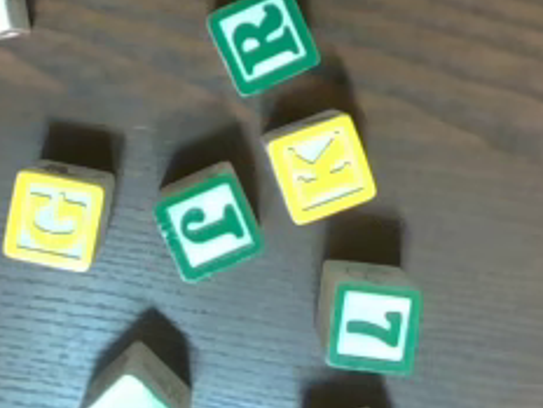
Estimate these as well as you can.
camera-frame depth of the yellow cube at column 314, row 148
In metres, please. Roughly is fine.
0.26m
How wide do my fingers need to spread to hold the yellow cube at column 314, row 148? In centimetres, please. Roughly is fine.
3cm
